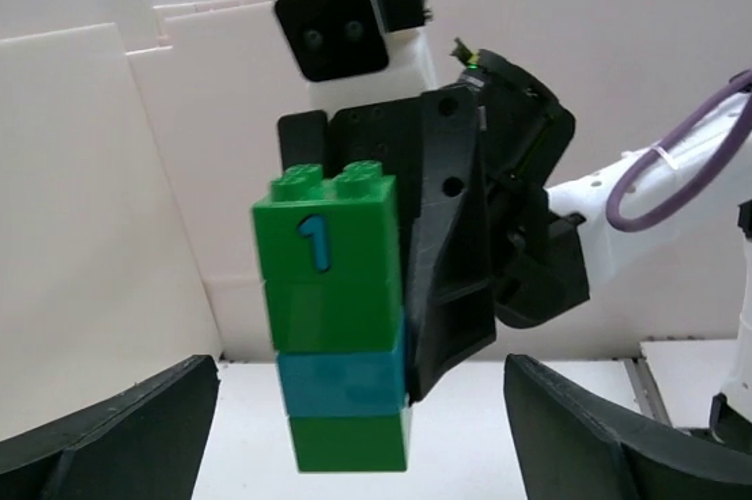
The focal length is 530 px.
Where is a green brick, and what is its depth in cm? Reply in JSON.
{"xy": [370, 443], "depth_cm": 14.8}
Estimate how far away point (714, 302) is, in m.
0.802
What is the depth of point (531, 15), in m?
0.661
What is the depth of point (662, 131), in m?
0.710
